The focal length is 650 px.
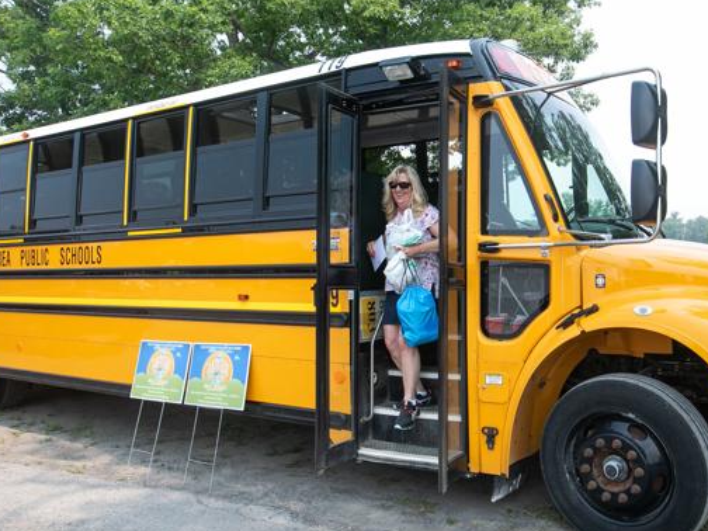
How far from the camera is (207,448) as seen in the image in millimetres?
5704

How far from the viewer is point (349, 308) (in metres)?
4.17

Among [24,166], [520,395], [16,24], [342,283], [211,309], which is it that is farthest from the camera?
[16,24]

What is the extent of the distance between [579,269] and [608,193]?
952 millimetres

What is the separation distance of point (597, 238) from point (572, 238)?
0.70 ft

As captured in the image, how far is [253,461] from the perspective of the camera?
5262mm

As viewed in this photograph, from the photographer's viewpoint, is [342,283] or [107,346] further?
[107,346]

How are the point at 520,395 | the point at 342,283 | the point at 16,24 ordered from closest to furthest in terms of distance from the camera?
the point at 520,395, the point at 342,283, the point at 16,24

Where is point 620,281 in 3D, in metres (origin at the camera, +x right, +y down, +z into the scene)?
(1.39, 0.08, 3.29)

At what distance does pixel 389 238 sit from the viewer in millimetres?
4142

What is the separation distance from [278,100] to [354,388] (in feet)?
6.75

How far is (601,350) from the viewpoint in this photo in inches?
140

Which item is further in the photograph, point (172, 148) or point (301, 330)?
point (172, 148)

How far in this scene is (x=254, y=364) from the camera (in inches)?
186

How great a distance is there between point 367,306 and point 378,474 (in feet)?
4.27

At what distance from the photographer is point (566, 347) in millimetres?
3497

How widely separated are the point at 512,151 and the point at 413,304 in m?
1.07

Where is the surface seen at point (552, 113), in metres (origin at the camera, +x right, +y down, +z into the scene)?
(1.21, -0.93, 3.92)

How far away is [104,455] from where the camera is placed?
5.63m

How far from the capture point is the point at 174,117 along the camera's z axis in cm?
522

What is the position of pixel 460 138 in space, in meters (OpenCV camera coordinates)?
(0.62, -0.73, 3.76)

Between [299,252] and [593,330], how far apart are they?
78.2 inches

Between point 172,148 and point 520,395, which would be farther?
point 172,148
